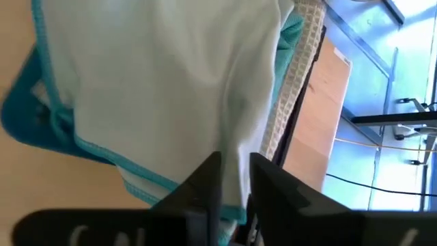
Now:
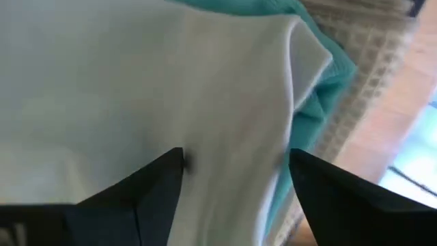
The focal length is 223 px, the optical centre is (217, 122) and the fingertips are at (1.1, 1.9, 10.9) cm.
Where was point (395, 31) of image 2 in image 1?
[318, 6]
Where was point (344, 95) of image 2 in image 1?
[299, 40]
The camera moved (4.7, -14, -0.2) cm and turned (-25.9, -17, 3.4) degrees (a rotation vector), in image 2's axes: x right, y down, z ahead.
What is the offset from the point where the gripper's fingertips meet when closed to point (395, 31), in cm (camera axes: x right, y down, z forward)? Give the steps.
Match in image 1: (318, 6)
Lens distortion: small
Corrected for the turn = (318, 6) rotated by (25.9, 17, -3.4) degrees = (499, -277)
Disparity in y = -277 − 31 = -308 px
Pixels from centre = -277 − 122 = -399 px
Depth = (focal length × move down − pixels from centre × move ahead) / disparity = (223 × (-14) − (-399) × (-0.2)) / (-308) = (-3122 − 79.8) / (-308) = -3201.8 / (-308) = 10.4 cm
Right of the camera = (x − centre x) × depth / focal length = (395 − 217) × 10.4 / 223 = 8.3 cm
Down from the camera = (y − centre y) × depth / focal length = (31 − 122) × 10.4 / 223 = -4.2 cm
Offset = (right, down, depth) − fingertips = (8.3, -4.2, 10.4) − (1.1, 1.9, 10.9) = (7.2, -6.1, -0.5) cm
Is that point where the fingertips would close? no
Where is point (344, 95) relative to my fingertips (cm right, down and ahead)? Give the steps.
Match in image 1: (299, 40)
Lens distortion: small
Corrected for the turn = (299, 40) rotated by (25.9, 17, -3.4) degrees = (433, -166)
Disparity in y = -166 − 95 = -261 px
Pixels from centre = -166 − 122 = -288 px
Depth = (focal length × move down − pixels from centre × move ahead) / disparity = (223 × (-14) − (-288) × (-0.2)) / (-261) = (-3122 − 57.6) / (-261) = -3179.6 / (-261) = 12.2 cm
Right of the camera = (x − centre x) × depth / focal length = (344 − 217) × 12.2 / 223 = 6.9 cm
Down from the camera = (y − centre y) × depth / focal length = (95 − 122) × 12.2 / 223 = -1.5 cm
Offset = (right, down, depth) − fingertips = (6.9, -1.5, 12.2) − (1.1, 1.9, 10.9) = (5.8, -3.4, 1.3) cm
Is that point where the fingertips would close? no
